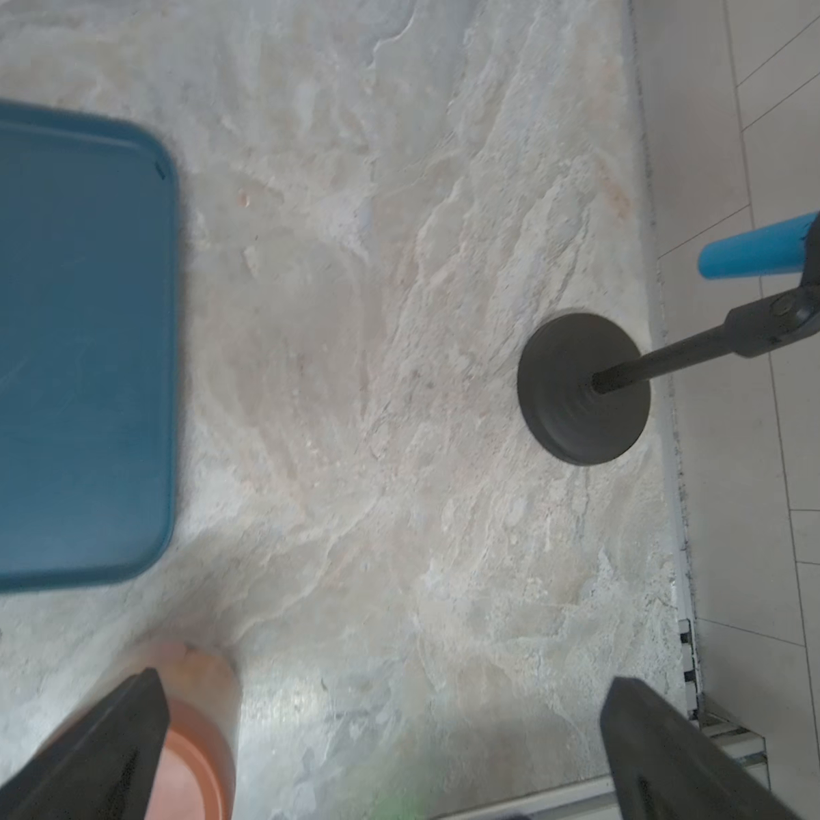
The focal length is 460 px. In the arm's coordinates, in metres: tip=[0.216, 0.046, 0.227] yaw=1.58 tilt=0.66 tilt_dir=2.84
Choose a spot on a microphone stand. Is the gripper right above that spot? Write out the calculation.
Microphone stand: pixel (583, 387)
Going straight down, the gripper lands at: (307, 570)
Error right in the picture ≈ 0.208 m
Error up in the picture ≈ 0.127 m
Picture right, in the arm's axes = (cos(yaw), sin(yaw)) = (cos(1.58), sin(1.58)) = (-0.009, 1.000)
Picture up, in the arm's axes = (-sin(yaw), cos(yaw)) = (-1.000, -0.009)
Move = error right × picture right + error up × picture up = 0.208 × (-0.009, 1.000) + 0.127 × (-1.000, -0.009) = (-0.129, 0.207) m
New position = tip + move = (0.216, 0.046) + (-0.129, 0.207) = (0.087, 0.253) m
Length of the move = √((-0.129)² + 0.207²) = 0.244 m
Lined up (within 0.02 m)? 0.244 ≥ 0.02, so no
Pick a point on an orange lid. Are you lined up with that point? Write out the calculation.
Orange lid: pixel (199, 745)
Going straight down, the gripper lands at: (307, 570)
Error right in the picture ≈ -0.052 m
Error up in the picture ≈ -0.058 m
Picture right, in the arm's axes = (cos(yaw), sin(yaw)) = (cos(1.58), sin(1.58)) = (-0.009, 1.000)
Picture up, in the arm's axes = (-sin(yaw), cos(yaw)) = (-1.000, -0.009)
Move = error right × picture right + error up × picture up = -0.052 × (-0.009, 1.000) + (-0.058) × (-1.000, -0.009) = (0.058, -0.051) m
New position = tip + move = (0.216, 0.046) + (0.058, -0.051) = (0.274, -0.005) m
Length of the move = √(0.058² + (-0.051)²) = 0.077 m
Lined up (within 0.02 m)? 0.077 ≥ 0.02, so no
